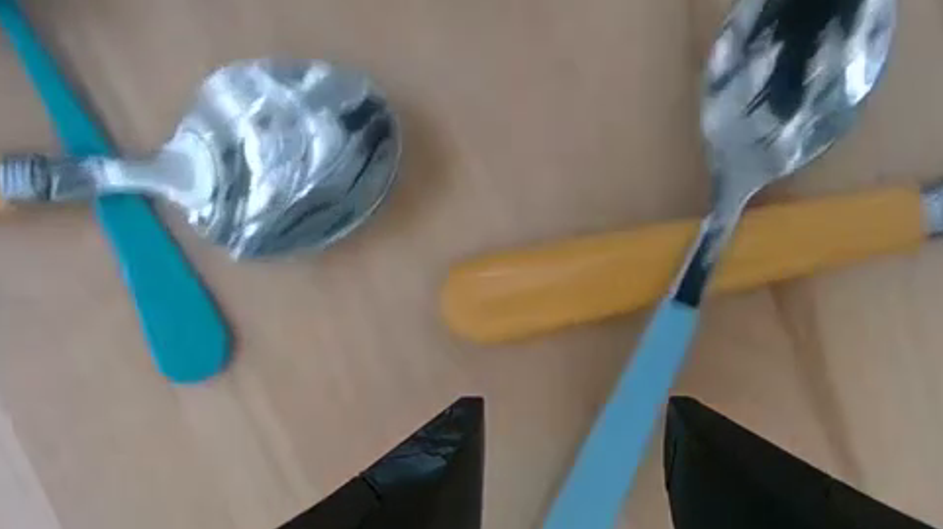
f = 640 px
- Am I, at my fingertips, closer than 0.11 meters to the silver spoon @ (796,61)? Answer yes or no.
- yes
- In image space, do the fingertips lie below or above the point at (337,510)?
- above
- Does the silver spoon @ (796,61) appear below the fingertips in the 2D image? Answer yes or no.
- no
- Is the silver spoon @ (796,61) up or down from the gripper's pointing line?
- up
